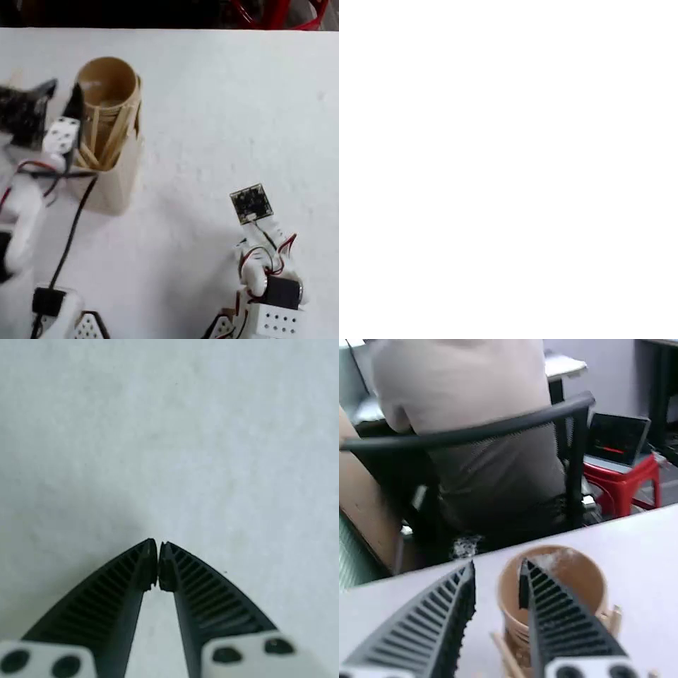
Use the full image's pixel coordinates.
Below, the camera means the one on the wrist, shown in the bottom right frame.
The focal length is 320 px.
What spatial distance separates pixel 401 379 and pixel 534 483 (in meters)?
0.351

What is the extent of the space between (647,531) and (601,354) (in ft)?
5.735

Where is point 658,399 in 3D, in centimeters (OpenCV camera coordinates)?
(92.0, -67.0, 201.1)

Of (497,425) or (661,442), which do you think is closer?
(497,425)

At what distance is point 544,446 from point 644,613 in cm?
42.0

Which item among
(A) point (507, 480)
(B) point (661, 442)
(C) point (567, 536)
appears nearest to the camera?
(C) point (567, 536)

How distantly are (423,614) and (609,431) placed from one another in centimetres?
144.5

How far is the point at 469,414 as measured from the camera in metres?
0.620

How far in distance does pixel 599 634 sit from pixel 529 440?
2.015 feet

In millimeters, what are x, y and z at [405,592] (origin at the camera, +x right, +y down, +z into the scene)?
(-163, 133, 499)

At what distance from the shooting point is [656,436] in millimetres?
2125

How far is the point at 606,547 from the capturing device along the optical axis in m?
0.483

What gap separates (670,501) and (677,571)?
1.425 meters

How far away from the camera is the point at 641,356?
1977mm

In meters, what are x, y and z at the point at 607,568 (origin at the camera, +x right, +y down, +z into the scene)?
(0.138, 0.083, 0.452)

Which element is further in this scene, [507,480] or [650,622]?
[507,480]

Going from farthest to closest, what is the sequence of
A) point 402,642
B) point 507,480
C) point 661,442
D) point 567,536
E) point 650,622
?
point 661,442
point 507,480
point 567,536
point 650,622
point 402,642

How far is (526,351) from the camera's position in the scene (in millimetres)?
622

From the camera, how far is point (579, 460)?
0.703m

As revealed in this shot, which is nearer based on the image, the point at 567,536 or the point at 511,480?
the point at 567,536

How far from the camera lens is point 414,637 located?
8.6 centimetres

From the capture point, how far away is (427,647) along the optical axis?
8.4 centimetres

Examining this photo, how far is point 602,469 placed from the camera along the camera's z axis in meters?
1.337
